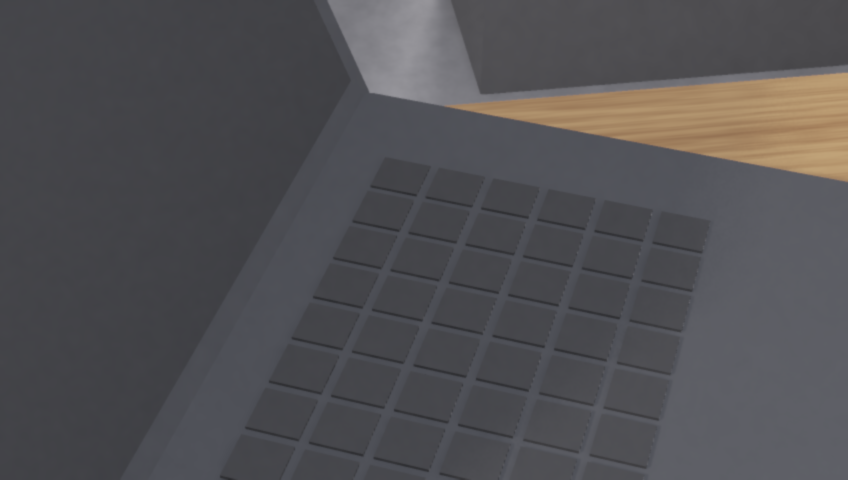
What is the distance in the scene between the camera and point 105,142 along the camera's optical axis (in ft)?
1.474

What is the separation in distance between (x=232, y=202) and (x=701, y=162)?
0.164m

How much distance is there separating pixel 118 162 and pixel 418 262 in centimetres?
10.8

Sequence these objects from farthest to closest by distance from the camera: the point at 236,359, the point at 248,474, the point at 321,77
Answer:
the point at 321,77, the point at 236,359, the point at 248,474

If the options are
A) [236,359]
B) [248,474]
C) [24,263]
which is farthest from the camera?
[236,359]

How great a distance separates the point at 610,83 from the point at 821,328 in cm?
167.3

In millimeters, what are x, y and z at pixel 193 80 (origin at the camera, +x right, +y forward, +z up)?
(-69, 491, 48)

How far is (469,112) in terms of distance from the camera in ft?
1.904

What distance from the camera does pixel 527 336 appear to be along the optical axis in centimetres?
49.3

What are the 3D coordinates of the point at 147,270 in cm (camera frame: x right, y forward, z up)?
(-7.7, 46.0, -0.9)

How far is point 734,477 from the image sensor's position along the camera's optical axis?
45.3 cm

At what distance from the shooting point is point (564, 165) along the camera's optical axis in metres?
0.558

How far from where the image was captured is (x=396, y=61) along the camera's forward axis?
7.183ft

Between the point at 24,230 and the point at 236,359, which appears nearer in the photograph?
the point at 24,230

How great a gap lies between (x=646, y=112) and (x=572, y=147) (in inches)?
1.96

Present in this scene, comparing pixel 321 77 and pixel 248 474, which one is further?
pixel 321 77

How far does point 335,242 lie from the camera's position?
52.6cm

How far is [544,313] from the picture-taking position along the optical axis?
19.71 inches

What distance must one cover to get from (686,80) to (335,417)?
5.769 feet

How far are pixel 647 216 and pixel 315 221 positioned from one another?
10.8 cm

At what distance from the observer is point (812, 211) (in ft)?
1.776

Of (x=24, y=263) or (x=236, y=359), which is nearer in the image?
(x=24, y=263)

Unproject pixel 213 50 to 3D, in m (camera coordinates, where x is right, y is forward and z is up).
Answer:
(-0.064, 0.502, 0.058)
